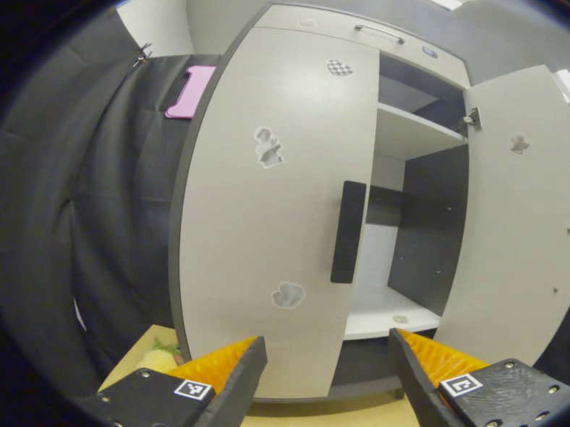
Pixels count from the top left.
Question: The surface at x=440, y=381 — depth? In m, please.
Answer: 0.059 m.

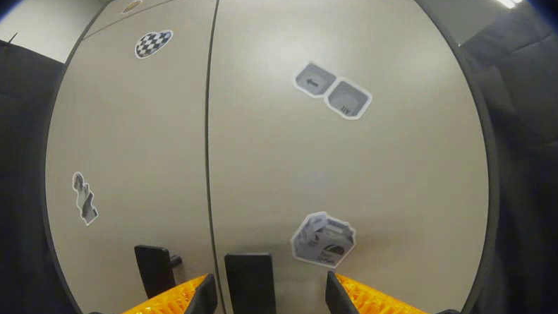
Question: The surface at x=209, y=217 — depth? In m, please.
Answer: 0.164 m.

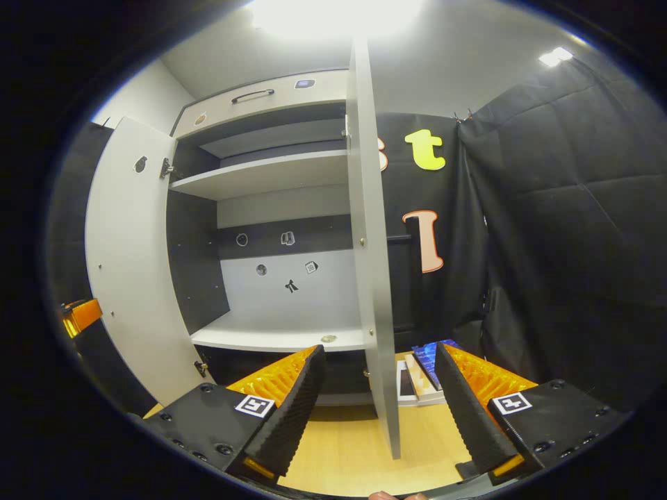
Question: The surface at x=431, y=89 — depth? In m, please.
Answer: 0.966 m.

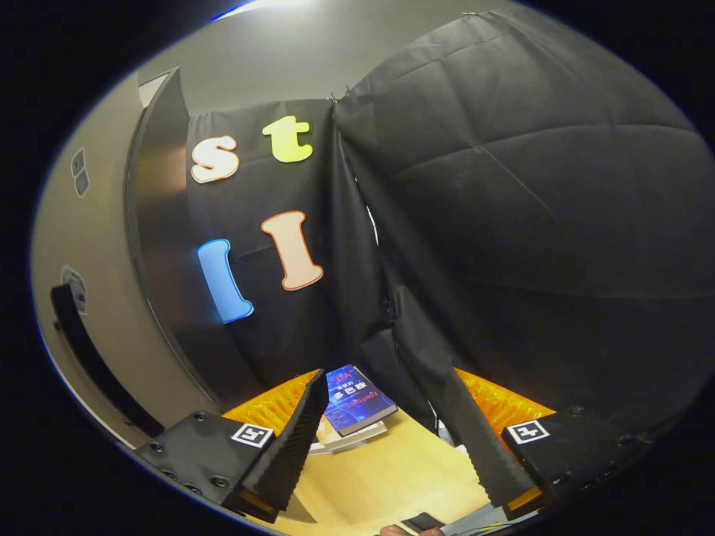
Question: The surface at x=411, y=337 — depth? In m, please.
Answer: 0.840 m.

